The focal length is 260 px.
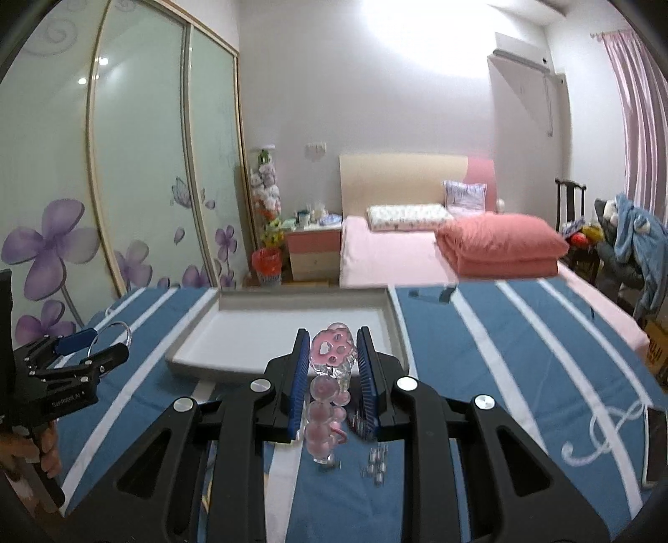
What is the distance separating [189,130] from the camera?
1.249 metres

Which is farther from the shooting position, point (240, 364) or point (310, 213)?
point (310, 213)

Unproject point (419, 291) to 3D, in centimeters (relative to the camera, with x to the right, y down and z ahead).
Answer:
(16.6, 4.0, 48.0)

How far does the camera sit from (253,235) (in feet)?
7.811

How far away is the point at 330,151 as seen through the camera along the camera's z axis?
6.810 feet

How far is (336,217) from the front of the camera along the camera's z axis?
2167 mm

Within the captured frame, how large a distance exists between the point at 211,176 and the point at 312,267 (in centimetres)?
109.5

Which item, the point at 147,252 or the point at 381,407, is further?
the point at 147,252

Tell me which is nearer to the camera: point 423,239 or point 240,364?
point 240,364

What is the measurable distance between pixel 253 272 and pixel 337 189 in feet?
3.518

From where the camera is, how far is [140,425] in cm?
20.9

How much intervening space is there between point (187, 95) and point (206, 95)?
0.310m

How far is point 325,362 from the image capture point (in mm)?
109

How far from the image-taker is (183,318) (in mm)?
442

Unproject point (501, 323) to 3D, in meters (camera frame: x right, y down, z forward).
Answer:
(0.277, 0.087, 0.356)

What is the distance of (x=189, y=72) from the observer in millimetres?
1083

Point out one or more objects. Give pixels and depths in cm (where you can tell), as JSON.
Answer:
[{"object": "pink bead bracelet", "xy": [321, 414]}, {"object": "bed", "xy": [396, 260], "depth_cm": 138.8}]

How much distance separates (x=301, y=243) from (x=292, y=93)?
4.488 ft
